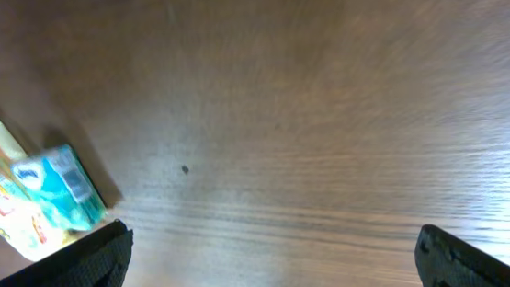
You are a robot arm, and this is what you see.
Q1. Sanity check: how long is the small teal-green plastic packet at (51, 175) really? Round it.
A1. 0.08 m

Q2. I'm wondering whether the small teal-green plastic packet at (51, 175) is less wide than 0.02 m. (yes/no)
A2. no

